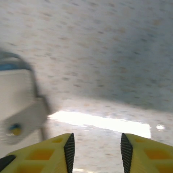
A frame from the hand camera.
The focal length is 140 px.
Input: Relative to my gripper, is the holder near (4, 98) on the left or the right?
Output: left
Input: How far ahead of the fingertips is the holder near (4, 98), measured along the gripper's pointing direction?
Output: approximately 60 mm
